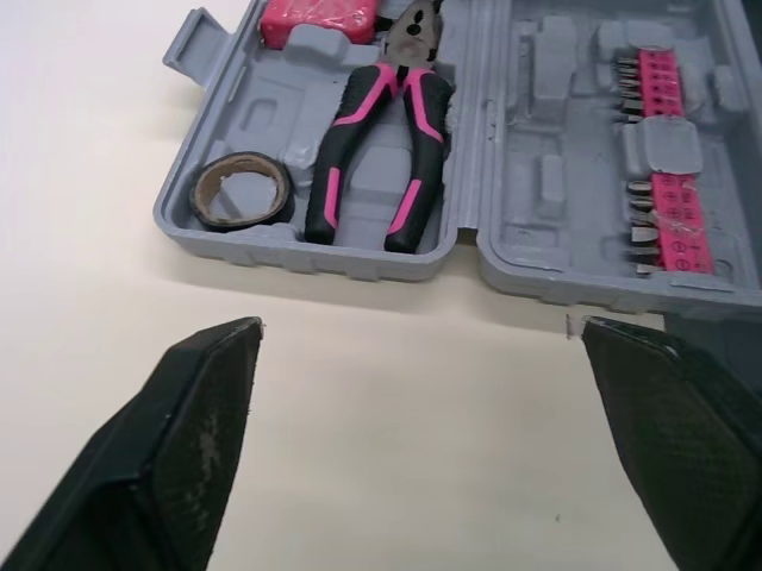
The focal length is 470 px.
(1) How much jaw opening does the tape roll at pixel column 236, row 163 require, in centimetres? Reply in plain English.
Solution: I'd estimate 4.4 cm.
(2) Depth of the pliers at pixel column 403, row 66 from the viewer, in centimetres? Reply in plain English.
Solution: Close to 22.7 cm.
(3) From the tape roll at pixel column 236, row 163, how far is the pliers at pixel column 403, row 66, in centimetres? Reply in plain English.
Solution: Close to 9.5 cm.
